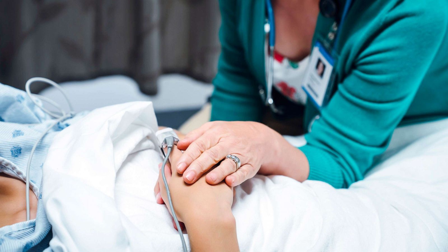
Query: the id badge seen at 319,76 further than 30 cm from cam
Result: yes
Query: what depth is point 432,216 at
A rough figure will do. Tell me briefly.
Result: Point 432,216 is at a depth of 50 cm.
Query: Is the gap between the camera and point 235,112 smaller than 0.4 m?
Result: no
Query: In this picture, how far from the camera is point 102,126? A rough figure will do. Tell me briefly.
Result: Point 102,126 lies at roughly 49 cm from the camera.
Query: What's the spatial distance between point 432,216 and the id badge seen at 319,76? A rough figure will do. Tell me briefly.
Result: From point 432,216 to the id badge seen at 319,76 it is 27 cm.
